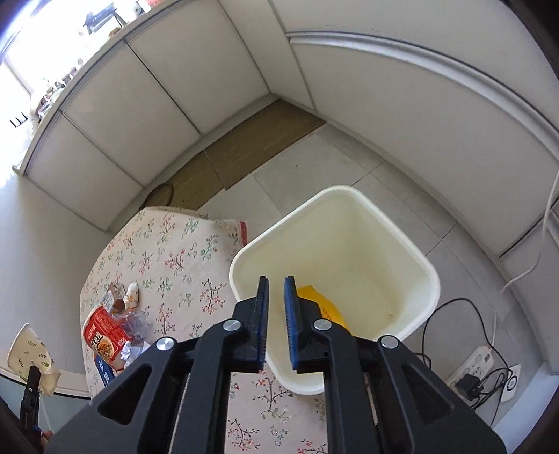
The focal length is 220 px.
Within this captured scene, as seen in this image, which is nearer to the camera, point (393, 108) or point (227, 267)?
point (227, 267)

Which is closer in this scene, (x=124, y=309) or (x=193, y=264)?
(x=193, y=264)

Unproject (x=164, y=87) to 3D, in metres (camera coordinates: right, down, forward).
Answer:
(-0.470, -0.607, 0.669)

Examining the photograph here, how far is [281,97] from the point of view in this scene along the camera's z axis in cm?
96.2

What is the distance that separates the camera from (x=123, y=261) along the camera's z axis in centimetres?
43.3

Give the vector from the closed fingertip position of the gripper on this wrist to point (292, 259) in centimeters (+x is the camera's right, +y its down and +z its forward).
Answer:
(2.8, 1.2, 23.5)

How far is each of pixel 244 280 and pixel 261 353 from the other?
24.9cm

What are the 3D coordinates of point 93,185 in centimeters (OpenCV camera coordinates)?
(-91.0, -22.8, 77.0)

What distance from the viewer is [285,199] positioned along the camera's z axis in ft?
2.21

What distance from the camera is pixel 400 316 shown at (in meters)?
0.33

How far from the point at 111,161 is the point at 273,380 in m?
1.07

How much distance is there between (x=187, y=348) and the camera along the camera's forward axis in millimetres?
70

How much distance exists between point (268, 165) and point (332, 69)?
42.7cm

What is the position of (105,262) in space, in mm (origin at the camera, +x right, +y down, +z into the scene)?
(-480, 87, 466)

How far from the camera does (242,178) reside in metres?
0.80

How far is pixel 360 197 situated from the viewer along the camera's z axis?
11.00 inches

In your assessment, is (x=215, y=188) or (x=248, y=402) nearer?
(x=248, y=402)

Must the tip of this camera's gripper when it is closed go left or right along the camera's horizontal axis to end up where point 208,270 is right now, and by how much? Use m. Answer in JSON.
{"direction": "left", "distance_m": 0.108}

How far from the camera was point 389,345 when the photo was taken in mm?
62

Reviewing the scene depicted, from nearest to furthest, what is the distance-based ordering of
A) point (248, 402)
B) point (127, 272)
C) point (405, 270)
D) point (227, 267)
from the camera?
point (248, 402)
point (405, 270)
point (227, 267)
point (127, 272)

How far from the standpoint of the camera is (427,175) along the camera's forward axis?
1.307ft

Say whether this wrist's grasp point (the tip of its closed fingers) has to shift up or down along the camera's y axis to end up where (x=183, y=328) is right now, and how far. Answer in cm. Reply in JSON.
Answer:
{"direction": "down", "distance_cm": 11.8}

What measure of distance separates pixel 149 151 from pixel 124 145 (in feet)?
0.45

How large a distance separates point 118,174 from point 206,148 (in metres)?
0.48

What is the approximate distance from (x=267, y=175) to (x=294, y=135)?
21.8 cm

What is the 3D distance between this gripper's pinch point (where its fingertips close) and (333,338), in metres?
0.06

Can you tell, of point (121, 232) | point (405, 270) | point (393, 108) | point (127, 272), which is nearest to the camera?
point (405, 270)
